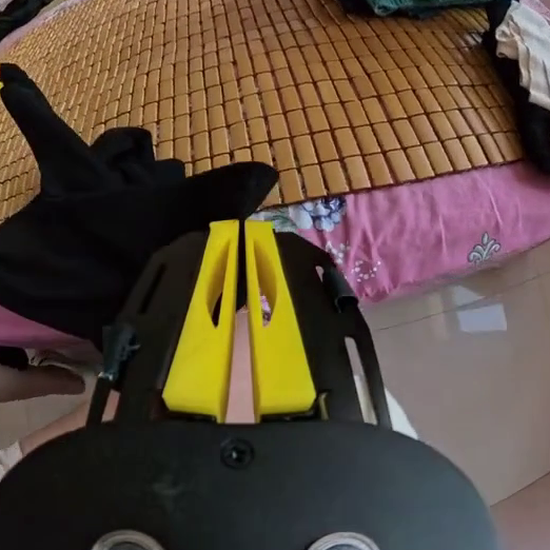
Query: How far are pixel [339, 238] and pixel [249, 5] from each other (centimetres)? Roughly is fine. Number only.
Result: 47
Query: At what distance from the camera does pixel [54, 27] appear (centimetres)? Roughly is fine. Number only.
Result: 51
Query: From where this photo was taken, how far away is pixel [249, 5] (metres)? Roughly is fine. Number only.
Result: 0.39
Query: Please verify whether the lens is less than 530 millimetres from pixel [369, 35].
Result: Yes
